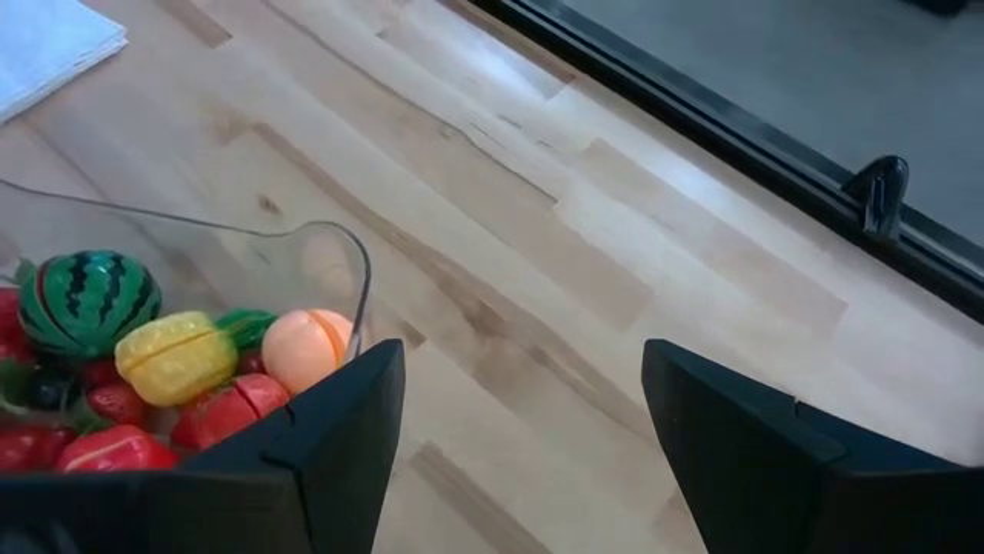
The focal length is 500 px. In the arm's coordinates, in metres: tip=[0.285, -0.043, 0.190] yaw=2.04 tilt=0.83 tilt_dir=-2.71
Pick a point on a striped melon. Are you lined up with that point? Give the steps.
Striped melon: pixel (88, 300)
Going straight down, the gripper lands at: (496, 468)
Error right in the image ≈ -0.214 m
Error up in the image ≈ 0.073 m
Image right, in the arm's axes = (cos(yaw), sin(yaw)) = (cos(2.04), sin(2.04)) = (-0.452, 0.892)
Image up, in the arm's axes = (-sin(yaw), cos(yaw)) = (-0.892, -0.452)
Move = error right * image right + error up * image up = -0.214 * (-0.452, 0.892) + 0.073 * (-0.892, -0.452) = (0.032, -0.224) m
Target = tip + move = (0.285, -0.043) + (0.032, -0.224) = (0.317, -0.267) m
Distance to move = sqrt(0.032^2 + (-0.224)^2) = 0.226 m
Lined up (within 0.02 m)? 0.226 >= 0.02, so no
